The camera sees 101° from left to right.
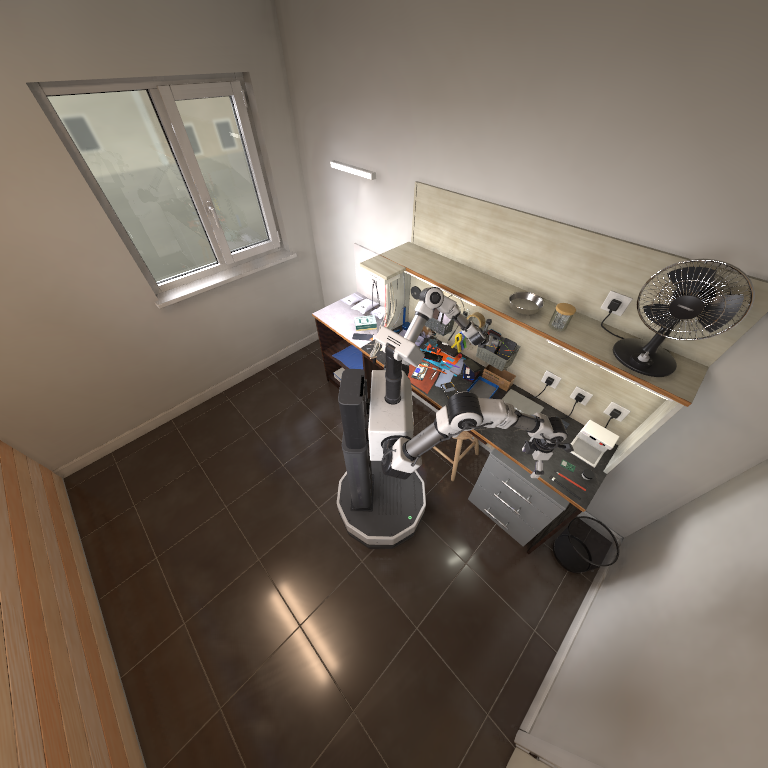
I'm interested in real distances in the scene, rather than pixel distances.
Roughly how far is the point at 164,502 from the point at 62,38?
2465 millimetres

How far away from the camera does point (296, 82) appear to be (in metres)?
1.935

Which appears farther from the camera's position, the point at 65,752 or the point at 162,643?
the point at 162,643

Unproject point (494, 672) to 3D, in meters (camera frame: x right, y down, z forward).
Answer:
(0.561, 1.466, 1.586)

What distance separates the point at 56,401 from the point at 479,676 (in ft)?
9.772

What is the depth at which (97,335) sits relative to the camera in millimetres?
1992

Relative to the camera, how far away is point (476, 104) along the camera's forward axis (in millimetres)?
1294

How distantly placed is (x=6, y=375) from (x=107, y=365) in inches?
17.49

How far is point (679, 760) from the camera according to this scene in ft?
2.409

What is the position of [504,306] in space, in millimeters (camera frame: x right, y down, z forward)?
(557, -358, 1442)

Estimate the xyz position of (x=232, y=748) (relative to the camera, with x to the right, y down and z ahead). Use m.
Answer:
(-0.688, 1.654, 1.416)

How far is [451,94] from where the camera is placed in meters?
1.342

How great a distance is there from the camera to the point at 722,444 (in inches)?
50.64

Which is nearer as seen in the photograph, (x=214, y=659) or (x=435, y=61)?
(x=435, y=61)

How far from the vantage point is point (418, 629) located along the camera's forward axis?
1702 millimetres

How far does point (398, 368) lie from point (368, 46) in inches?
63.17

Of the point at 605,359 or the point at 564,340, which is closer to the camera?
the point at 605,359

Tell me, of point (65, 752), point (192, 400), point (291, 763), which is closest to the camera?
point (65, 752)

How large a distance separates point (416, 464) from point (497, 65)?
1.519m

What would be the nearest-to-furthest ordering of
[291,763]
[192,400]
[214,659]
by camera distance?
[291,763] < [214,659] < [192,400]

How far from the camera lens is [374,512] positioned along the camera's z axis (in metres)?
1.876

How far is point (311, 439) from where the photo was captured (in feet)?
8.271

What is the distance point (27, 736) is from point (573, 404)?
2539 millimetres
